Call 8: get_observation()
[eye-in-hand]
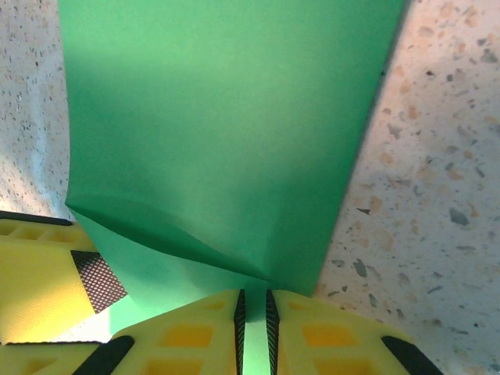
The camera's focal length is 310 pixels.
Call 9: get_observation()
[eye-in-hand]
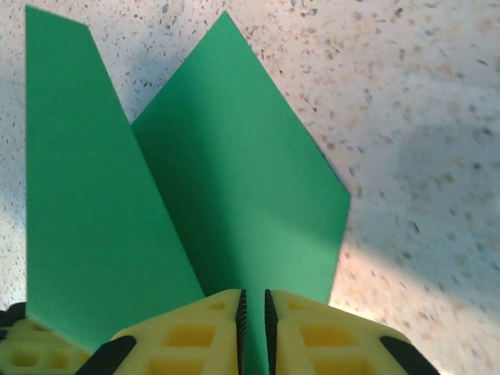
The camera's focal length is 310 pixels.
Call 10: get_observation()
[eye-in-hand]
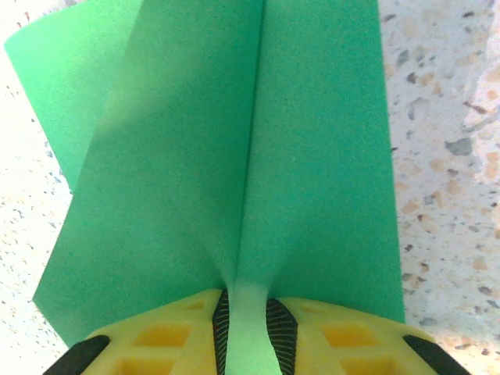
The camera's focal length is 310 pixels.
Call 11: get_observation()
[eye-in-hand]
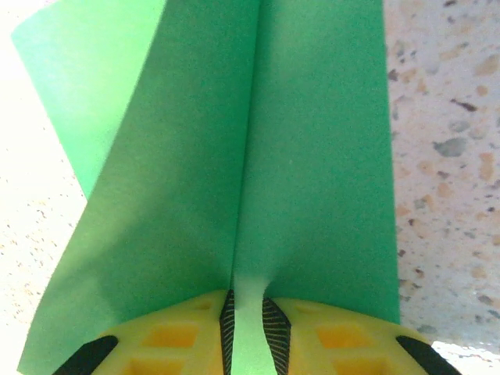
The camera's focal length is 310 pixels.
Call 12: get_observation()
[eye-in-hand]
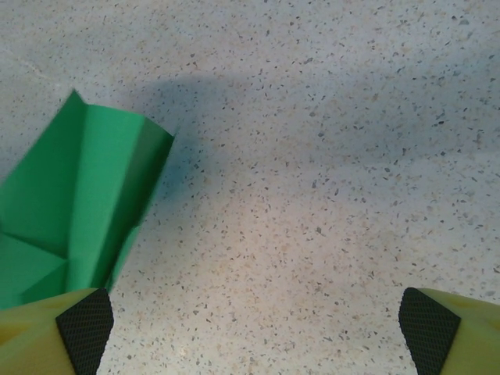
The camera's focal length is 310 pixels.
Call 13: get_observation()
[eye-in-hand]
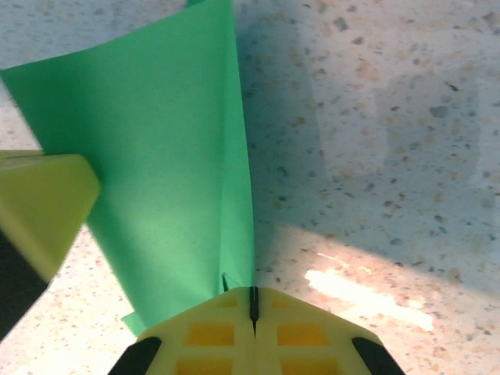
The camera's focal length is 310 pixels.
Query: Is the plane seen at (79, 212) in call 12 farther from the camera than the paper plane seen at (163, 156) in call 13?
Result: Yes
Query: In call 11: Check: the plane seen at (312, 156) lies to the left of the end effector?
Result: No
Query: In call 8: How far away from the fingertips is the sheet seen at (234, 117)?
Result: 0.056 metres
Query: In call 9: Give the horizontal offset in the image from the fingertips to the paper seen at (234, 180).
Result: Left 0.009 metres
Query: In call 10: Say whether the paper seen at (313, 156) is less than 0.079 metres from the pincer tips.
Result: Yes
